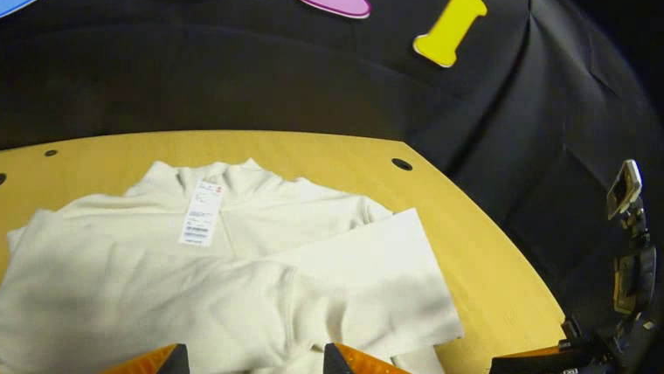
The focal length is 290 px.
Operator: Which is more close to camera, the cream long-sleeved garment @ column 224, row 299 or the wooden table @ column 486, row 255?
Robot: Going with the cream long-sleeved garment.
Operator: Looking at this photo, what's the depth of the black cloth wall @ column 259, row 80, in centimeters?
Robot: The black cloth wall @ column 259, row 80 sits about 45.6 centimeters away.
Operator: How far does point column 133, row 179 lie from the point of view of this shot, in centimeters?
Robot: Roughly 32.9 centimeters from the viewpoint.
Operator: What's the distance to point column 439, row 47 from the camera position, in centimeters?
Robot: Approximately 55.1 centimeters.
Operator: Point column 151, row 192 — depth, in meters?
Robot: That's 0.297 meters.
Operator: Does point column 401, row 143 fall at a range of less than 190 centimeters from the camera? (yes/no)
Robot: Yes
